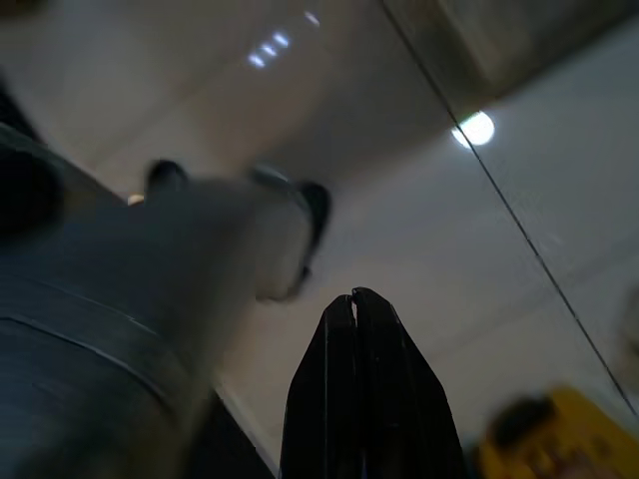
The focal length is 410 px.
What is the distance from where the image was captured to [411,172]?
62.3 centimetres

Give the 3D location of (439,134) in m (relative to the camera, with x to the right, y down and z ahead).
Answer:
(0.187, -0.155, 0.609)

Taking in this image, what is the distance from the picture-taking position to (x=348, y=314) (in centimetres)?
8.8

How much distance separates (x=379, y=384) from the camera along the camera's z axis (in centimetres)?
7.3

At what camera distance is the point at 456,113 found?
1.972ft

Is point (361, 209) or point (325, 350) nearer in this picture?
point (325, 350)

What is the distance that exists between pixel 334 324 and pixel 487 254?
2.014ft

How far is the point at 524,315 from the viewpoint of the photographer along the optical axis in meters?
0.648

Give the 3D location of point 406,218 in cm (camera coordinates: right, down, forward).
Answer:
(14.2, -2.8, 63.8)

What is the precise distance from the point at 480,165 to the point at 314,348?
0.604 m

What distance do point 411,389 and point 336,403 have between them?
1.4cm

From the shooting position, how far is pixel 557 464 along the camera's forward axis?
0.521 metres

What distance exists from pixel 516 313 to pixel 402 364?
2.154ft

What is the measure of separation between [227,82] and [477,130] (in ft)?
1.281

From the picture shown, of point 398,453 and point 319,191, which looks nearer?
point 398,453

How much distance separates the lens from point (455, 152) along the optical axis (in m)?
0.613

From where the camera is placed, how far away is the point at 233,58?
0.606 metres

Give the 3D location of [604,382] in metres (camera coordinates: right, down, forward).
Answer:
(0.470, 0.242, 0.648)

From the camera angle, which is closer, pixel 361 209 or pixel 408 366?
pixel 408 366

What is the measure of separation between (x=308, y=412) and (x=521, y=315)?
2.216ft

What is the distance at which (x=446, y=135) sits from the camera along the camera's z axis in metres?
0.609
